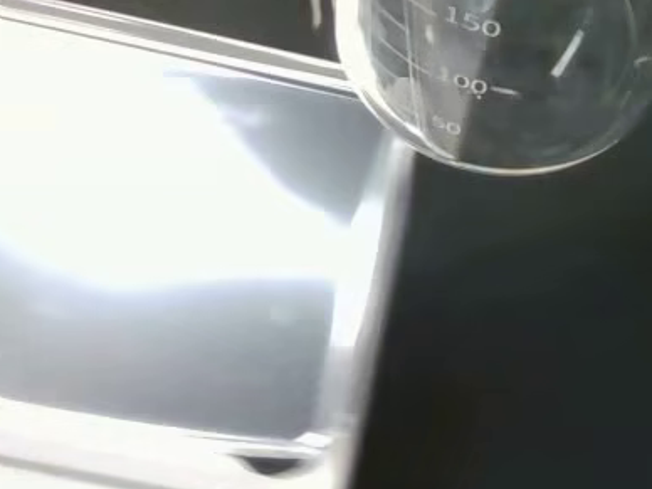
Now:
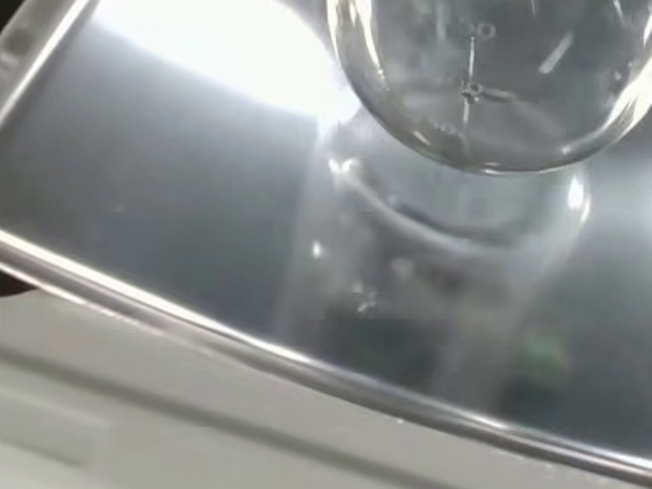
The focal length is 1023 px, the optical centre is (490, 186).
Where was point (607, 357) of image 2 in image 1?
[142, 366]
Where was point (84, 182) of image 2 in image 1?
out of view
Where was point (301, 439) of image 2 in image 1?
out of view
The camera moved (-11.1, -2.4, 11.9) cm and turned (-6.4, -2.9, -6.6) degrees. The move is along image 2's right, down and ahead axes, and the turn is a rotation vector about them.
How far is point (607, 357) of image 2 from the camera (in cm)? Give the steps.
In image 1: (142, 366)
Lens distortion: small
Corrected for the turn = (142, 366) rotated by (6.4, 2.9, 6.6) degrees = (191, 211)
Disparity in x = 191 - 607 = -416 px
Pixels from centre = 191 - 490 = -299 px
Depth = (focal length × move right - pixels from centre × move ahead) / disparity = (1023 × (-11.1) - (-299) × 11.9) / (-416) = (-11355.3 - (-3558.1)) / (-416) = -7797.2 / (-416) = 18.7 cm
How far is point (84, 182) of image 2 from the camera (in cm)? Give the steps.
In image 1: out of view, so can't triangulate
Estimated depth ≈ 18.8 cm
